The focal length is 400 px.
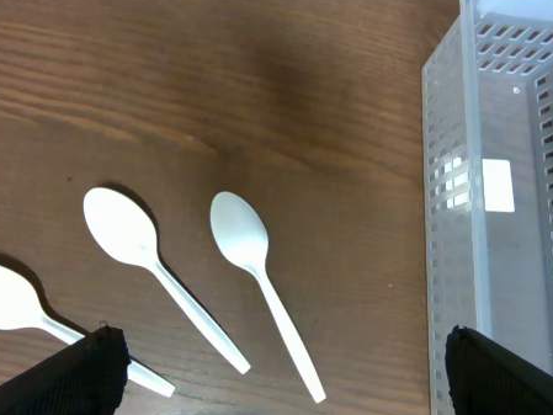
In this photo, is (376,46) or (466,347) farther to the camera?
(376,46)

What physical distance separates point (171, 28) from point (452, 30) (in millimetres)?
222

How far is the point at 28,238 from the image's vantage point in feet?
0.95

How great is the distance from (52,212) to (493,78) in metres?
0.38

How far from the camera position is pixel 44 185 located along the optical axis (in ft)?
0.97

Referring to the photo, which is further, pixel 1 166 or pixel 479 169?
pixel 1 166

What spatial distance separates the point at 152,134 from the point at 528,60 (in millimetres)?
318

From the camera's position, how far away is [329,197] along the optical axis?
0.32m

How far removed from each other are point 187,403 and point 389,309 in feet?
0.54

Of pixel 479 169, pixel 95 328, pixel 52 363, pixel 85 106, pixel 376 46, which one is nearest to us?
pixel 52 363

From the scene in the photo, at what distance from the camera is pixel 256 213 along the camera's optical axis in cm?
31.1

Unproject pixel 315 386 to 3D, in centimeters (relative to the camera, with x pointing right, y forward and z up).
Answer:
(2.9, 29.1, -13.1)

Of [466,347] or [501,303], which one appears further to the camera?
[501,303]

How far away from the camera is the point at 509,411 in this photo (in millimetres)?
70

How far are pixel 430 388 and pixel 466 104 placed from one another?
20.9 cm

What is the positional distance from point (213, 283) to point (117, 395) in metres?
0.20

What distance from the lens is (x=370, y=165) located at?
1.081ft

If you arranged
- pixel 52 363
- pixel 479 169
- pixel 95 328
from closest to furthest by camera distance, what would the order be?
1. pixel 52 363
2. pixel 479 169
3. pixel 95 328

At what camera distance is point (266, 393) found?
0.29m

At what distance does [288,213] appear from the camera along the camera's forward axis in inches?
12.35

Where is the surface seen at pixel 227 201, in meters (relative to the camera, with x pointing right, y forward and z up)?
(-0.038, 0.308, 0.005)

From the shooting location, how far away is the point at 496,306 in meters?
0.32

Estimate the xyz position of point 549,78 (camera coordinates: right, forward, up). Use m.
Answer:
(0.232, 0.332, 0.110)
